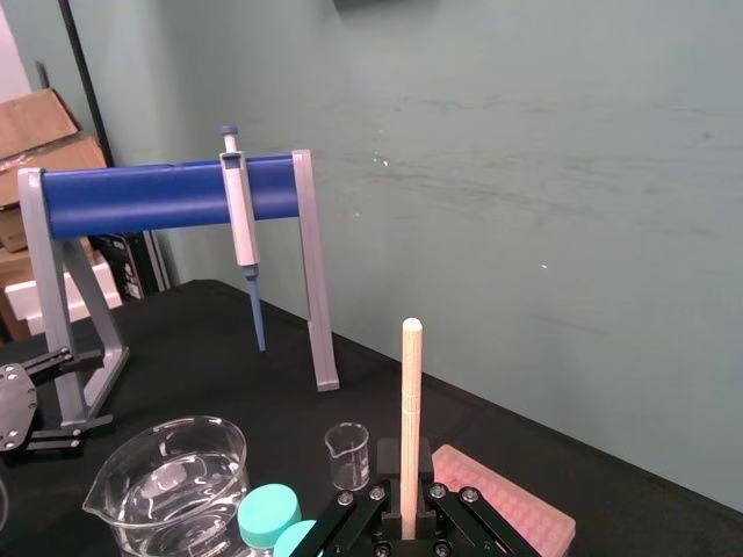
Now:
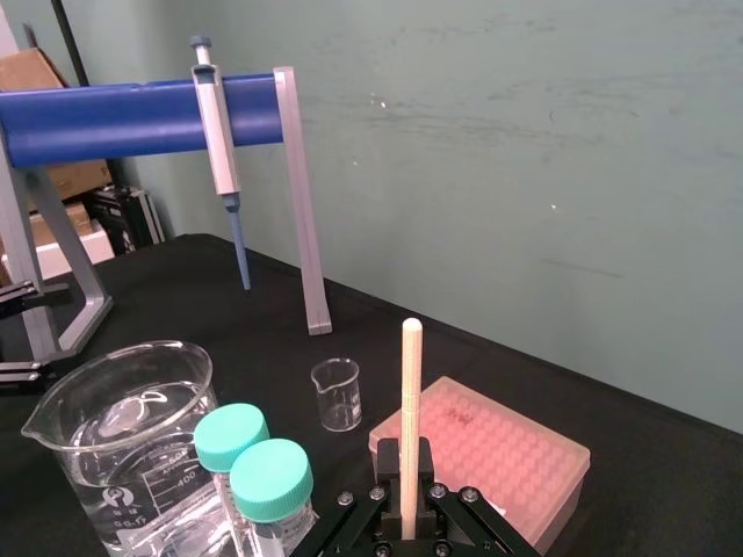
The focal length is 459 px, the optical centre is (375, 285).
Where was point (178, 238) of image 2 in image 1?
[187, 284]
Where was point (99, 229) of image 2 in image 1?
[102, 261]
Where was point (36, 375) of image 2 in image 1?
[77, 442]
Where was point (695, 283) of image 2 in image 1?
[675, 344]
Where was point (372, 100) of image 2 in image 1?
[375, 158]
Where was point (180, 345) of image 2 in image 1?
[218, 421]
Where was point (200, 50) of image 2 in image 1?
[228, 138]
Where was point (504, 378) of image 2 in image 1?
[499, 440]
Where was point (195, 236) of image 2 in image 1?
[204, 282]
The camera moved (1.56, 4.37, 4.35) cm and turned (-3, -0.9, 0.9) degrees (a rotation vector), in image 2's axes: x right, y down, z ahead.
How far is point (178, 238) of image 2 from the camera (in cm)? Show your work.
Same point in image 1: (187, 284)
Lens distortion: small
Without the rotation = (187, 284) rotated by (3, 0.9, -0.9) degrees = (195, 263)
Parallax in y = 263 - 238 = 25 px
Pixels from centre = 263 - 285 = -22 px
Depth = (focal length * move down - pixels from centre * move ahead) / parallax = (459 * 4.37 - (-22) * 4.35) / 25 = (2005.83 - (-95.7)) / 25 = 2101.53 / 25 = 84.1 cm
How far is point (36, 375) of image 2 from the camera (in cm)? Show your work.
Same point in image 1: (77, 442)
Lens distortion: small
Without the rotation = (77, 442) rotated by (3, 0.9, -0.9) degrees = (94, 419)
Parallax in x = 94 - 36 = 58 px
Pixels from centre = 94 - 375 = -281 px
Depth = (focal length * move right - pixels from centre * move ahead) / parallax = (459 * 1.56 - (-281) * 4.35) / 58 = (716.04 - (-1222.35)) / 58 = 1938.39 / 58 = 33.4 cm
